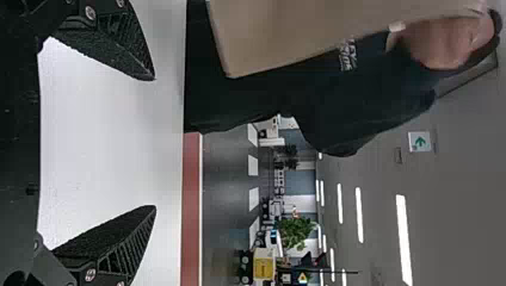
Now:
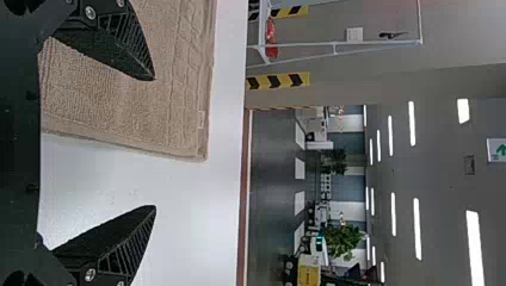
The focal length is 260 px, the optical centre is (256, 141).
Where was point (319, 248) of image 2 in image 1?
[273, 241]
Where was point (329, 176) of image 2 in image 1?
[283, 172]
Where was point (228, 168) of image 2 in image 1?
[169, 166]
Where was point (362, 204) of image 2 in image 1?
[313, 196]
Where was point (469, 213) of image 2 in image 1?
[398, 197]
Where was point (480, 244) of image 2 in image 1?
[406, 223]
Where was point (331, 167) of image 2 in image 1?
[283, 162]
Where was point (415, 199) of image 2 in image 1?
[357, 188]
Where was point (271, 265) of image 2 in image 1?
[227, 260]
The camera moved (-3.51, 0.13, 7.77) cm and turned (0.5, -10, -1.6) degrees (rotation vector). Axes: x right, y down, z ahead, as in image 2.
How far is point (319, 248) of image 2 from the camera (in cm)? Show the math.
In image 1: (273, 241)
Lens distortion: small
Without the rotation = (273, 241) rotated by (-0.5, 10, 1.6) degrees = (317, 247)
Parallax in x = 317 - 319 = -2 px, too small to triangulate
Depth ≈ 698.4 cm
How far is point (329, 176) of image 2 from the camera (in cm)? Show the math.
In image 1: (283, 172)
Lens distortion: small
Without the rotation = (283, 172) rotated by (-0.5, 10, 1.6) degrees = (329, 177)
Parallax in y = 177 - 176 = 1 px, too small to triangulate
Depth ≈ 1204.0 cm
